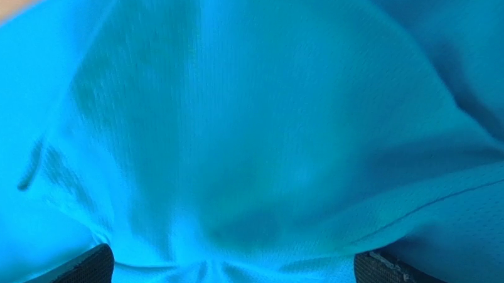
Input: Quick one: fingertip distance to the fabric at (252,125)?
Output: 43 millimetres
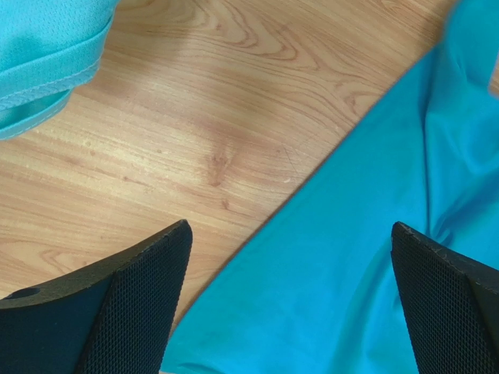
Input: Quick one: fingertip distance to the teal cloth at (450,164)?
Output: 204 millimetres
